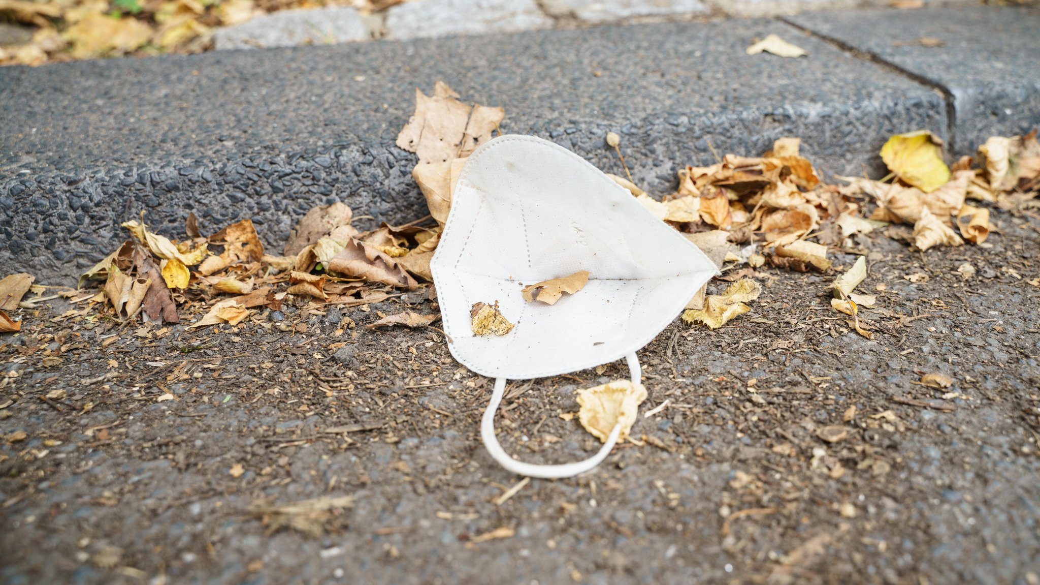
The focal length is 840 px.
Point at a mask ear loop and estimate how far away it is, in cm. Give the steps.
Position in the image: (547, 468)
Edge pixels: (489, 452), (639, 383)
Span in pixels = √((639 - 489)² + (452 - 383)²) = 165 px
Physical span ≈ 7.3 cm
Distance = focal length · physical span / span in pixels = 840 · 7.3 / 165 = 37.2 cm
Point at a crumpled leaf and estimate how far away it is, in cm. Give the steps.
Position in the image: (446, 126)
Edge pixels: (397, 134), (505, 116)
Span in pixels = √((505 - 397)² + (134 - 116)²) = 109 px
Physical span ≈ 7.0 cm
Distance = focal length · physical span / span in pixels = 840 · 7.0 / 109 = 53.9 cm
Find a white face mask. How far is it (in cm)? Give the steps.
Position in the image: (549, 242)
Edge pixels: (521, 135), (599, 460)
Span in pixels = √((599 - 521)² + (460 - 135)²) = 334 px
Physical span ≈ 18.2 cm
Distance = focal length · physical span / span in pixels = 840 · 18.2 / 334 = 45.8 cm
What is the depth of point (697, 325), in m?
0.463
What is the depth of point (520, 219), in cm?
47.4
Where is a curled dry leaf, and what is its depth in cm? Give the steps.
Position in the image: (725, 304)
Edge pixels: (687, 324), (761, 285)
Span in pixels = √((761 - 687)² + (324 - 285)²) = 84 px
Physical span ≈ 4.6 cm
Distance = focal length · physical span / span in pixels = 840 · 4.6 / 84 = 46.0 cm
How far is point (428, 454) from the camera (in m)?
0.384
